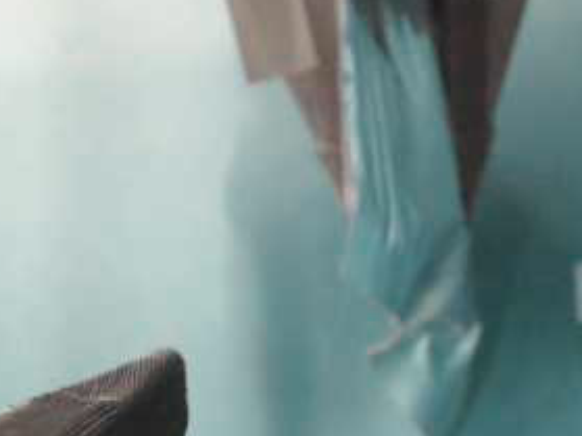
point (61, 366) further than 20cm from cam yes
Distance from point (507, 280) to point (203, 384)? 9.4cm
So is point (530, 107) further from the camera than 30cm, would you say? yes
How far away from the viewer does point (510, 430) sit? 38.0cm
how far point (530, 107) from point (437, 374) 9.7cm
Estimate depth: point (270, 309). 40.1cm
